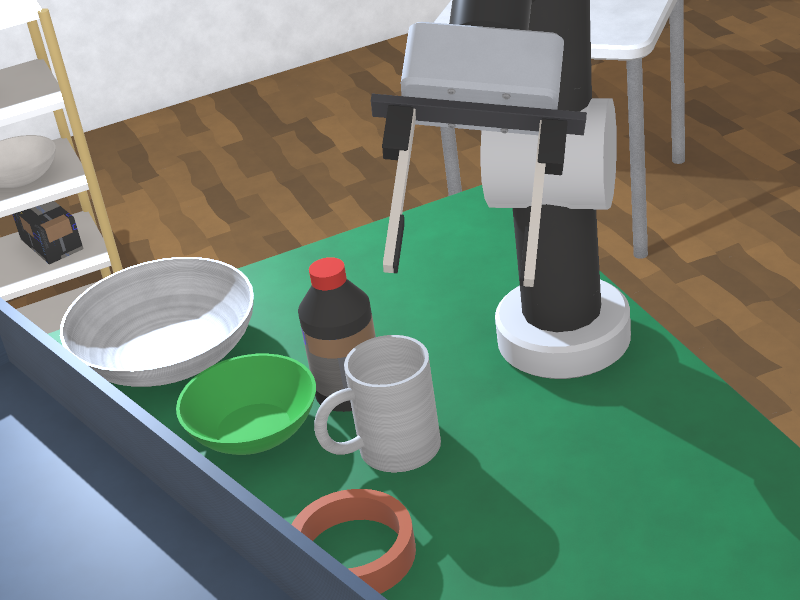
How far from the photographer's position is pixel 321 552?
96.6 cm

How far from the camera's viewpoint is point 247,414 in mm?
1217

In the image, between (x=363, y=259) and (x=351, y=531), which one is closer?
(x=351, y=531)

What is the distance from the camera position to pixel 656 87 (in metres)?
3.36

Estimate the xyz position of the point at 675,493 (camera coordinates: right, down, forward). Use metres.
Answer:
(0.213, 0.149, 1.076)

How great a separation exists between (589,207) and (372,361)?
217 mm

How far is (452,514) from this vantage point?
108.8 centimetres

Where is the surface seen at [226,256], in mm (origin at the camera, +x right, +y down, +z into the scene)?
(-370, -93, 2971)

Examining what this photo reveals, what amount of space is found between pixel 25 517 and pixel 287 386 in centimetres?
24.5

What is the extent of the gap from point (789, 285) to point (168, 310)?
1594 mm

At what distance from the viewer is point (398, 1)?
374.6 cm

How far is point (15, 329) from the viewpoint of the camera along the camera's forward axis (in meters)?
1.27

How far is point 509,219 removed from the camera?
4.708 feet

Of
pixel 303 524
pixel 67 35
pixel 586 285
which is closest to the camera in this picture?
pixel 303 524

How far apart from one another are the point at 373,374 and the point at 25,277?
1.39 m

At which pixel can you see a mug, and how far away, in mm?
(387, 410), 1100 mm

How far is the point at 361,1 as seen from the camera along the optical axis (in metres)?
3.70

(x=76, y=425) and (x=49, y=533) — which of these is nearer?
(x=49, y=533)
